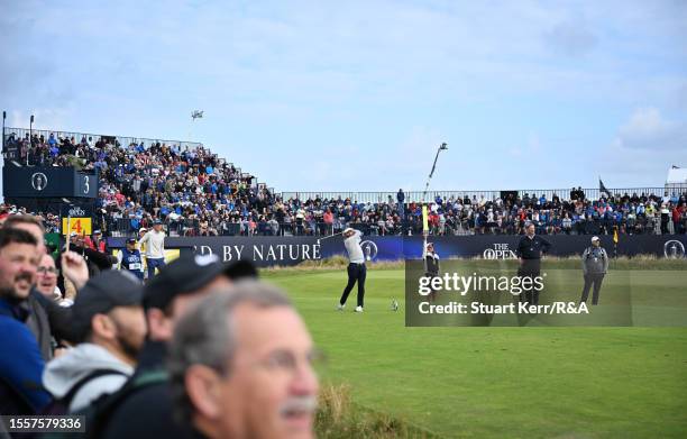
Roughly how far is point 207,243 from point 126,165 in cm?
998

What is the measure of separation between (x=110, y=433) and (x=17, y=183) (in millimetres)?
35077

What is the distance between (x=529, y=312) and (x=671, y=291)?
1174 centimetres

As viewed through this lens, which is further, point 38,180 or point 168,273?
point 38,180

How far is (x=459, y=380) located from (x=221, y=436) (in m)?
11.0

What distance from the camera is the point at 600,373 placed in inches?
530

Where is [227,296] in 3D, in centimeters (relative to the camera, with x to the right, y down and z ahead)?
(-28, 19, 220)

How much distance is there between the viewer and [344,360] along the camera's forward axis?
14.6 m

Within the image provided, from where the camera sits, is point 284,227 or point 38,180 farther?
point 284,227

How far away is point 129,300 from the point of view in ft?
12.6

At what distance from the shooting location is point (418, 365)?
1423 cm

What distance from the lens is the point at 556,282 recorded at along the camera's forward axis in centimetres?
2234

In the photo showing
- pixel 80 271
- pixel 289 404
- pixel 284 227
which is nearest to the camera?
pixel 289 404

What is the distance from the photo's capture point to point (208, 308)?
2189 millimetres

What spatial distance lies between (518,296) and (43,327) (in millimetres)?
16804

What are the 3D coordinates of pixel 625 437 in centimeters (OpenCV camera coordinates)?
(296, 229, 946)

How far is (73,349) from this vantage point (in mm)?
3672

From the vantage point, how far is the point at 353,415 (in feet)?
33.0

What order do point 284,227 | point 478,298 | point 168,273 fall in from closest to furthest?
1. point 168,273
2. point 478,298
3. point 284,227

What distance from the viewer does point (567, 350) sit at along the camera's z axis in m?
16.2

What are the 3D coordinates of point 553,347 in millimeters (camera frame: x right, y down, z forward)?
(3893, 2367, 16672)

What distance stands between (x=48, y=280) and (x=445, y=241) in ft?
145

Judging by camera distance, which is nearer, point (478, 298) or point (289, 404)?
point (289, 404)
